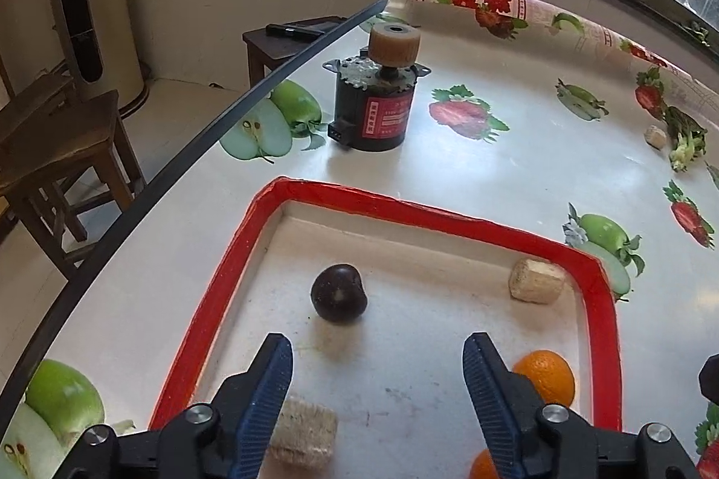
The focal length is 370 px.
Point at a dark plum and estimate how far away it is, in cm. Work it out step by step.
Position in the image: (339, 299)
Endpoints: (329, 266), (346, 322)
Size in pixels = sqrt((346 - 329)**2 + (322 - 266)**2) = 59 px
Physical size ~ 2.9 cm
Depth = focal length * physical size / size in pixels = 370 * 2.9 / 59 = 18.2 cm
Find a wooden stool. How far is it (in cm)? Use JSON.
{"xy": [91, 144], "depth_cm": 65.0}
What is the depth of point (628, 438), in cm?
6.6
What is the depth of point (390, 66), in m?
0.228
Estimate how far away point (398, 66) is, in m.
0.227
